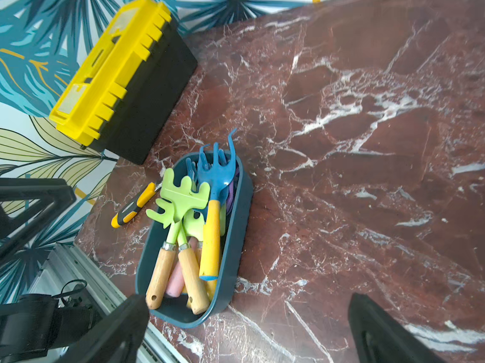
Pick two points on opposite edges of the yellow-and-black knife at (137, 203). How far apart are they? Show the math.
Real size ≈ 13.5 cm
Opposite edges: (113, 227), (156, 186)
Size in the image = √((156 − 113)² + (227 − 186)²) = 59 px
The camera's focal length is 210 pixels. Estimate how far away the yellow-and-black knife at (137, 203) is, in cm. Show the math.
Depth = focal length × real size ÷ size in the image = 210 × 13.5 ÷ 59 = 48.1 cm
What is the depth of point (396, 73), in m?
0.34
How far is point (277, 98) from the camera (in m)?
0.43
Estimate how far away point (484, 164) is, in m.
0.25
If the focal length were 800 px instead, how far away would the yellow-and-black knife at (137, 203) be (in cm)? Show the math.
Depth = focal length × real size ÷ size in the image = 800 × 13.5 ÷ 59 = 183.1 cm
